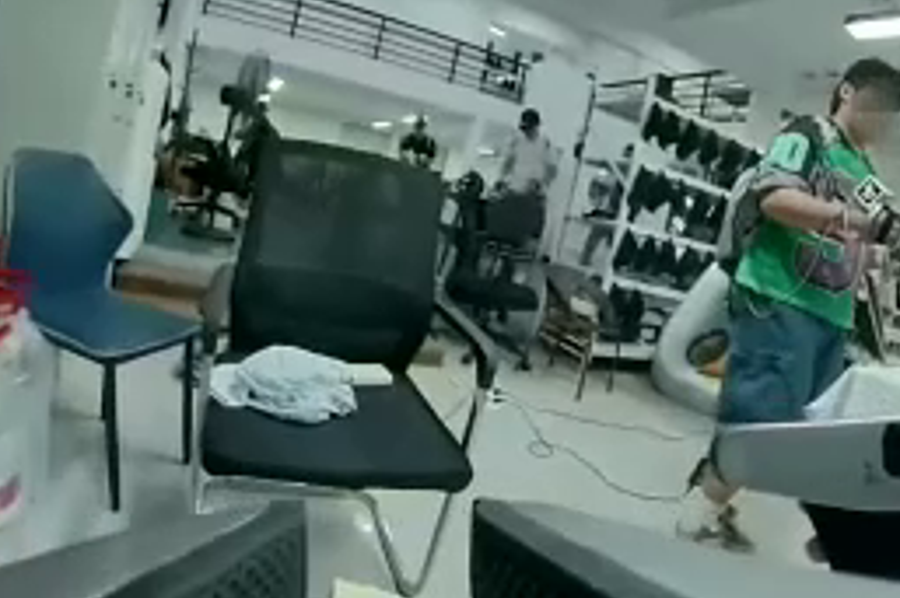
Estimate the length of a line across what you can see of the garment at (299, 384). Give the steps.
Actual span ≈ 27.0 cm
Edges: (211, 384), (351, 384)
Span in pixels = 351 − 211 = 140 px
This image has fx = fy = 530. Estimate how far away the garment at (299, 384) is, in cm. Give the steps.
Depth = focal length × actual span / span in pixels = 530 × 27.0 / 140 = 102.2 cm
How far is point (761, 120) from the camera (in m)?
4.373
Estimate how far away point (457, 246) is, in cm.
346.2
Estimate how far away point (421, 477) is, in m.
0.883
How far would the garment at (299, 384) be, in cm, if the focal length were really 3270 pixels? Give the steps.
Depth = focal length × actual span / span in pixels = 3270 × 27.0 / 140 = 630.6 cm
